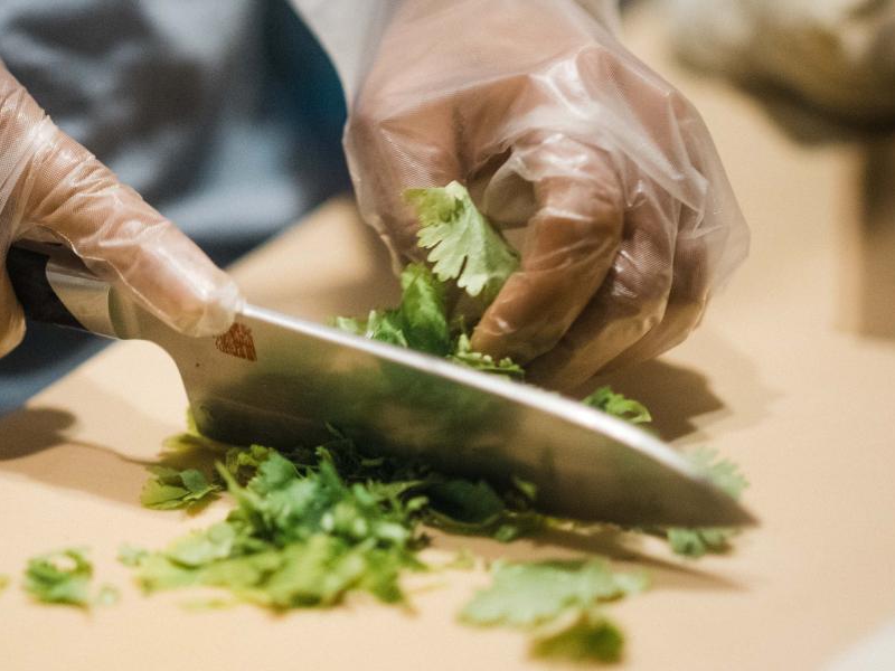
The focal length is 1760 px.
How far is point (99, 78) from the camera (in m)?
0.771
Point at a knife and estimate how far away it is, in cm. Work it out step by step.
Location: (391, 402)
Edges: (15, 287), (747, 517)
Span in pixels = sqrt((747 - 15)**2 + (517 - 287)**2) = 767 px
True span ~ 24.0 cm
Depth = focal length * true span / span in pixels = 1760 * 24.0 / 767 = 55.1 cm
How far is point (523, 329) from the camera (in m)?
0.586
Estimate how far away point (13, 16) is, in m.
0.750
